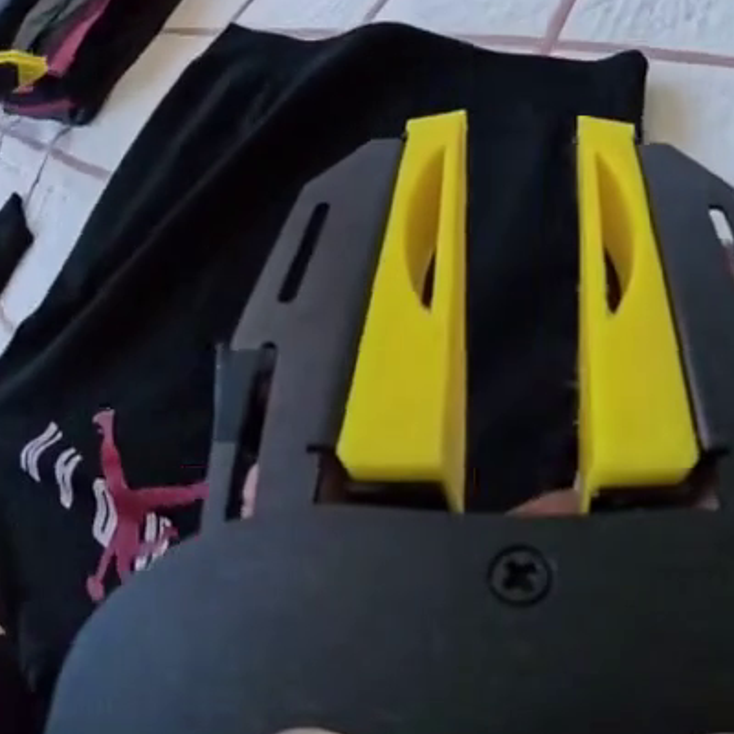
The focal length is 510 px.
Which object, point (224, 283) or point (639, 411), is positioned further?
point (224, 283)

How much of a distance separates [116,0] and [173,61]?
0.397ft

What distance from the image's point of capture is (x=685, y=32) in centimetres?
25.6

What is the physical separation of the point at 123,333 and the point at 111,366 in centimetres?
2.8

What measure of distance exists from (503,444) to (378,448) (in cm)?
21.1

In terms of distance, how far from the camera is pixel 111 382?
396 millimetres

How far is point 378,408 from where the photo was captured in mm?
73

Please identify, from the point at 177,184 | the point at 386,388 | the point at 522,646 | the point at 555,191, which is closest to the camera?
the point at 522,646

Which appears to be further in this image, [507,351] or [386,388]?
[507,351]

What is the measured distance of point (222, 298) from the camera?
0.357m

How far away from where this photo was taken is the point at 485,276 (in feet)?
0.906

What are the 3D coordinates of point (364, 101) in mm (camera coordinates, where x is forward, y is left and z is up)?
(340, 10, 187)

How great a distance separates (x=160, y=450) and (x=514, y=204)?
0.285 meters

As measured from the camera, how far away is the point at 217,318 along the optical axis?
13.97 inches

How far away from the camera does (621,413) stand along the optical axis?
6.5 centimetres

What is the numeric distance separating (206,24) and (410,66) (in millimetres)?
293

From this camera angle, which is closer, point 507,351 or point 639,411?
point 639,411

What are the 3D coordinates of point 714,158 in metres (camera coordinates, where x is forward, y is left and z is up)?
(0.240, -0.208, 0.117)

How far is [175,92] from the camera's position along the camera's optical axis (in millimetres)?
435

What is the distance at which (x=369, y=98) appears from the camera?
33.9cm

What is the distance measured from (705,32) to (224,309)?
397 mm

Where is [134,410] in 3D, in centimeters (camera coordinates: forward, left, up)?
(37.7, 16.9, -3.9)

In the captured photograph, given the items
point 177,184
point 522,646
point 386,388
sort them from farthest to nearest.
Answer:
point 177,184
point 386,388
point 522,646
